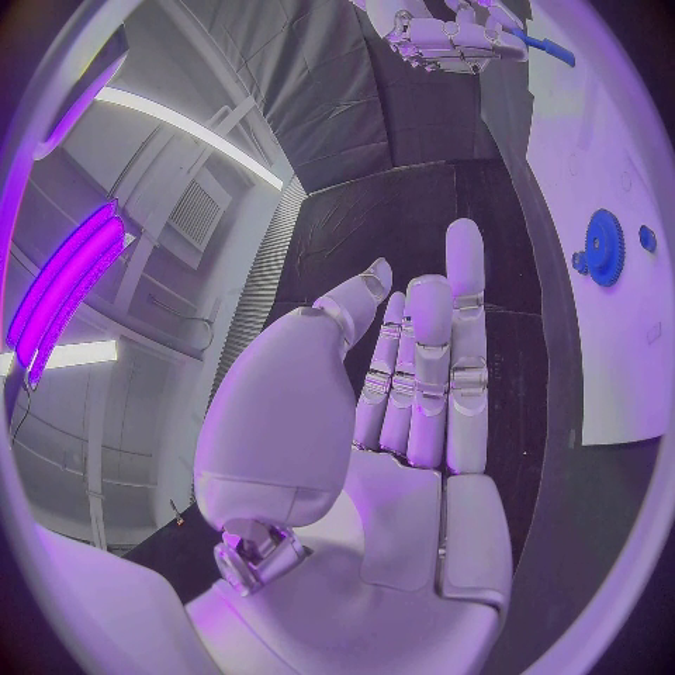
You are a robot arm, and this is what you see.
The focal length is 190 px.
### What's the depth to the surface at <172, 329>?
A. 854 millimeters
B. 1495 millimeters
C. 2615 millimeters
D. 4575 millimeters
B

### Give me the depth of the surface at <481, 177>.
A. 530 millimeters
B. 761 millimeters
B

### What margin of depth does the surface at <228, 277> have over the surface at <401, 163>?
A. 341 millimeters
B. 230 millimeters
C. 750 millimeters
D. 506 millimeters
C

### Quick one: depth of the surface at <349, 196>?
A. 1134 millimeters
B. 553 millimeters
A

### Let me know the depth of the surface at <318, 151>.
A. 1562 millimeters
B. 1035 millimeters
B

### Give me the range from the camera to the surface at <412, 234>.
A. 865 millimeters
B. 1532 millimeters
A

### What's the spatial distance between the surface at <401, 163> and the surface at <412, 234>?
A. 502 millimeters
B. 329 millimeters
A

